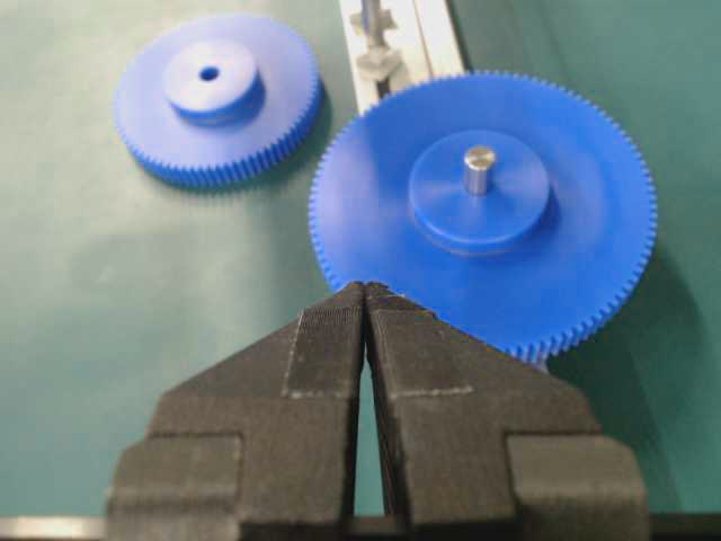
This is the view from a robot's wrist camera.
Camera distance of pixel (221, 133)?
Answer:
Roughly 15.6 inches.
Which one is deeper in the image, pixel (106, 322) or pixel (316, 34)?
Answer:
Farther: pixel (316, 34)
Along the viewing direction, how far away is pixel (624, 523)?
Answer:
Its depth is about 3.0 inches.
